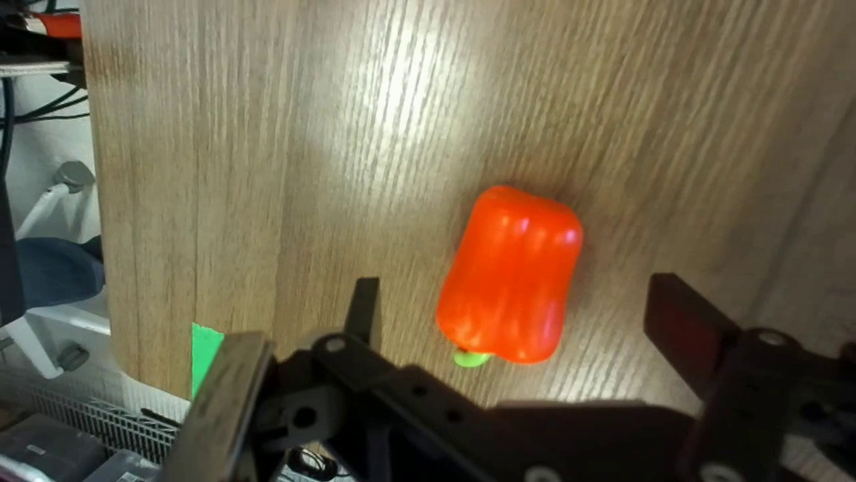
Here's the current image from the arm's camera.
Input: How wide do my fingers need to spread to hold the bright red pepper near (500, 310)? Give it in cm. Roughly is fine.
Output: 4 centimeters.
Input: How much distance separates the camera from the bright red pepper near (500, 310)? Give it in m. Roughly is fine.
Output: 0.18 meters.
